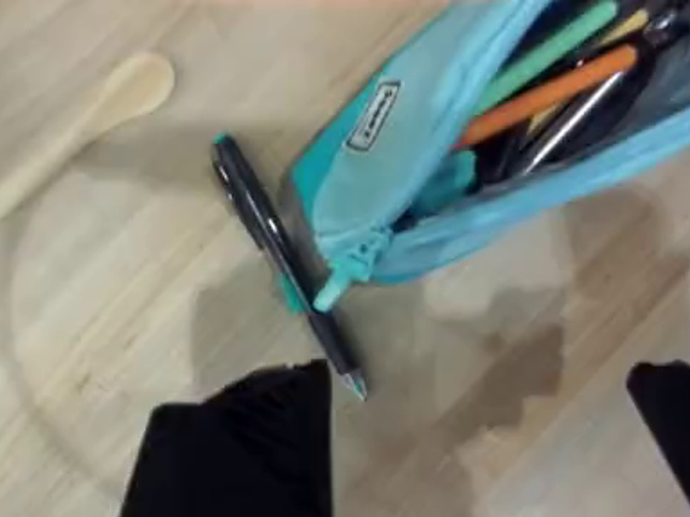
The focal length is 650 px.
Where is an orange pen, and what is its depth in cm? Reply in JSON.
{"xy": [556, 94], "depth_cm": 28.9}
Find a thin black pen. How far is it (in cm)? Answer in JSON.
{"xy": [283, 261], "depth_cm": 31.5}
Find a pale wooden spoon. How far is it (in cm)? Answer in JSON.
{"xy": [74, 126], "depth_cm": 30.3}
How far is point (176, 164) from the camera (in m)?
0.313
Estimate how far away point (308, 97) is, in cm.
31.7
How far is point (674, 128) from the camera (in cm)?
24.5
